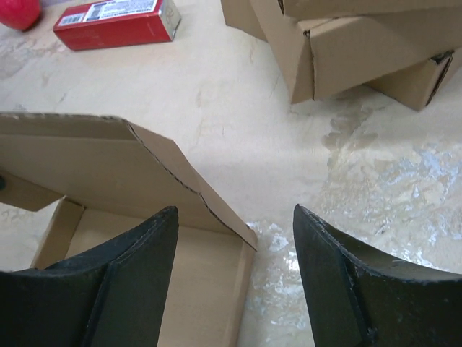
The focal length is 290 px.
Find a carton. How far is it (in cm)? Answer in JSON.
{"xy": [326, 57], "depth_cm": 17.5}
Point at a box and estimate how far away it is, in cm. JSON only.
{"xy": [114, 23], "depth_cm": 37.7}
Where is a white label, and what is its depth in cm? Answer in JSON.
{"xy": [98, 14], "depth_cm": 39.0}
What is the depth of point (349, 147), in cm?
25.7
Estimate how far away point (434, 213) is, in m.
0.217
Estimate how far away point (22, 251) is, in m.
0.315
